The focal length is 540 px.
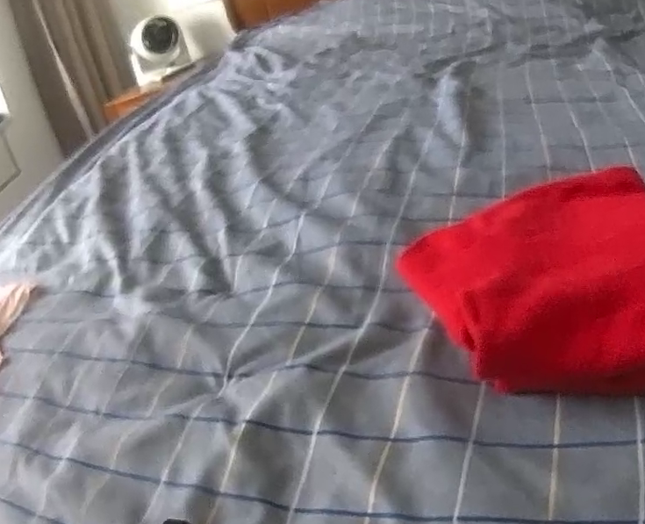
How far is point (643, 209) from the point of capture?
38.3cm

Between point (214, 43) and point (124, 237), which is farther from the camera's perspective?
point (214, 43)

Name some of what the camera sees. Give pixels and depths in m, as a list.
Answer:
- bed (345, 492): 0.279 m

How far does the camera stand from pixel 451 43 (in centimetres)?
110.9

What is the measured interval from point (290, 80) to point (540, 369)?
0.916m

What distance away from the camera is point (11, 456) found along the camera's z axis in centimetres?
37.2

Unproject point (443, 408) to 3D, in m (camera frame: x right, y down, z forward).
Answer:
(0.072, 0.087, 0.308)

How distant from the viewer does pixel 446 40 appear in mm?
1129

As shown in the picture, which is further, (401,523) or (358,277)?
(358,277)

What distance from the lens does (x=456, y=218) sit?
487 millimetres

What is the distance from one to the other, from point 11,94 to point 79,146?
1.334 feet

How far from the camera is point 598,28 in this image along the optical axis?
3.488 feet

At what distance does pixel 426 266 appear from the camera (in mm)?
414

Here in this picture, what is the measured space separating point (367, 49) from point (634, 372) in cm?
107.1

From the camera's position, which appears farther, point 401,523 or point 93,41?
point 93,41

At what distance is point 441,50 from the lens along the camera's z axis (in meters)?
1.063

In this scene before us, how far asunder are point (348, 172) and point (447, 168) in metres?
0.110

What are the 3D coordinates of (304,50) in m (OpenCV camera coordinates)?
(-0.062, -0.538, 1.302)
